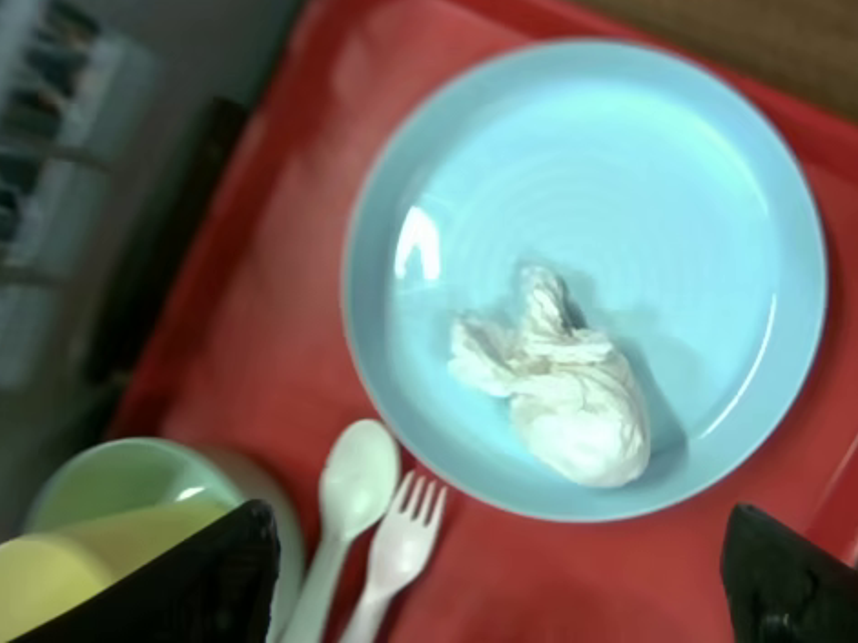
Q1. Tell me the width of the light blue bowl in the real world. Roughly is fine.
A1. Roughly 184 mm

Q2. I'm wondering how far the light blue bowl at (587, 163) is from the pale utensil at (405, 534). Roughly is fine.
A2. Roughly 176 mm

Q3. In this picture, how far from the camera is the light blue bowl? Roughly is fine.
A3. Roughly 244 mm

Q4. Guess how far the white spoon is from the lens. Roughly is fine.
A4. Roughly 257 mm

